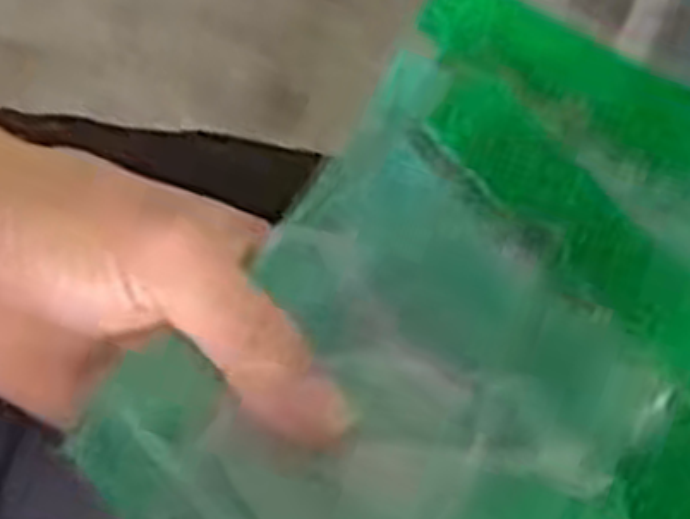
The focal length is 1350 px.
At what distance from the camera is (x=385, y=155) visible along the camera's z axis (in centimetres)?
36.2

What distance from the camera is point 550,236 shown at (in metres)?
0.341

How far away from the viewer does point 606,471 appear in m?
0.313

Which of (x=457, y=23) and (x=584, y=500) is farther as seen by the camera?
(x=457, y=23)

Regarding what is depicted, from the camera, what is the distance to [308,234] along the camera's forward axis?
0.355m

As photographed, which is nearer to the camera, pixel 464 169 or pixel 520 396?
pixel 520 396

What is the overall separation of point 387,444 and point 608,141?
0.096m

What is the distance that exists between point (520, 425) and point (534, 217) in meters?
0.056

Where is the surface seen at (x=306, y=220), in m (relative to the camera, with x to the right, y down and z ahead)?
(-0.010, -0.010, 0.358)

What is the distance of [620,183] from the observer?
1.120 feet

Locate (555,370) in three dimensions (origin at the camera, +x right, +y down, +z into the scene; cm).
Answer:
(5.0, 2.6, 32.1)

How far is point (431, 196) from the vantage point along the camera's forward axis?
1.162ft

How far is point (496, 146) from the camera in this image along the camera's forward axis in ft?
1.163

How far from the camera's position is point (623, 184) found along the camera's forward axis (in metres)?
0.341

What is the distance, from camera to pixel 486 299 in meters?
0.337

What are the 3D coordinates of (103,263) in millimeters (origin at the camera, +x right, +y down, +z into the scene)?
(-59, 1, 331)

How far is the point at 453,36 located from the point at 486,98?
21 millimetres

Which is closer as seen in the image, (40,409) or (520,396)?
(520,396)

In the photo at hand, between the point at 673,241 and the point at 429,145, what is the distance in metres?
0.069

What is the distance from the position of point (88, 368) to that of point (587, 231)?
13.9 cm
